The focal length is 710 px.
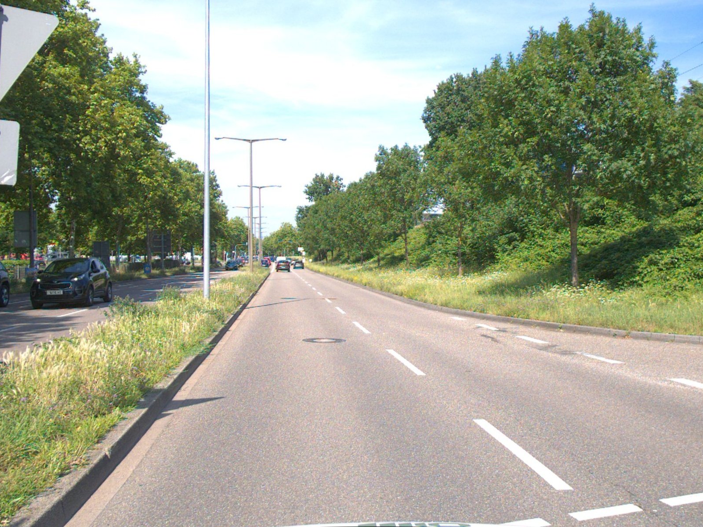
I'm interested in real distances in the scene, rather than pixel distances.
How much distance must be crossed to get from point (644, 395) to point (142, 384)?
5.38 m

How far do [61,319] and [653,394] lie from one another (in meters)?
14.8

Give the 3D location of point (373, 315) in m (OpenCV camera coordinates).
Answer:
(0.63, 1.38, 20.00)

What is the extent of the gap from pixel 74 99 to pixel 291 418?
29.6 metres

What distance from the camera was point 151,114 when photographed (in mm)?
51179

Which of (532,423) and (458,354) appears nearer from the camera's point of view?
(532,423)

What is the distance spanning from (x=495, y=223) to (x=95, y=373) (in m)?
35.3

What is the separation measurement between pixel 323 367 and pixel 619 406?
4086 millimetres

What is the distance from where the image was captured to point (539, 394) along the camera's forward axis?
7.83 metres

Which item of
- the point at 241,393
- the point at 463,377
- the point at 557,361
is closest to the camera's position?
the point at 241,393

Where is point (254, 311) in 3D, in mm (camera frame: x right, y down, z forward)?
(-2763, 1315, 20415)

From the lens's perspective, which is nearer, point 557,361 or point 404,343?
point 557,361

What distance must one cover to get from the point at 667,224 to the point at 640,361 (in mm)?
15506

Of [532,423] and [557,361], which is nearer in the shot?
[532,423]

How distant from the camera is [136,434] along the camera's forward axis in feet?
19.6

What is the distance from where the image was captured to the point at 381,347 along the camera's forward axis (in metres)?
12.4

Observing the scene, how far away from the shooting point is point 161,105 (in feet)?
168

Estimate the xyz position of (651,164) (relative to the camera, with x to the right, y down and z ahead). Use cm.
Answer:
(807, -253, 1880)

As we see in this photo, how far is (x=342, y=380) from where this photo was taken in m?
8.75

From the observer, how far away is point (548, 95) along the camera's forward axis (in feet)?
66.3

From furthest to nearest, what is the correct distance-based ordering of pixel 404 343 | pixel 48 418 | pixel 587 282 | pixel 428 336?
pixel 587 282, pixel 428 336, pixel 404 343, pixel 48 418

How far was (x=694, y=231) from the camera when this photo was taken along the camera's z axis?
76.6 ft

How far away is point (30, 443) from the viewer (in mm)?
4575
